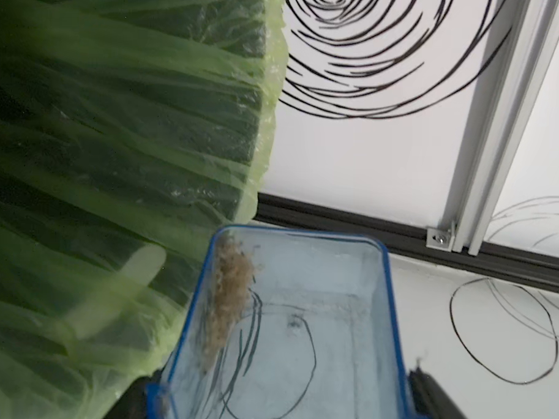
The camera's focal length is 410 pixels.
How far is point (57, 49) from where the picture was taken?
The z-distance from the camera to point (57, 49) is 227 mm.

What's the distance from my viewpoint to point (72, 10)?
The camera's distance to point (72, 10) comes out to 214 mm.

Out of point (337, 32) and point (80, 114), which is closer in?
Between point (80, 114) and point (337, 32), the nearer to the camera turns out to be point (80, 114).

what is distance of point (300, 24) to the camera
The distance between the lens and point (300, 24) is 410 mm.

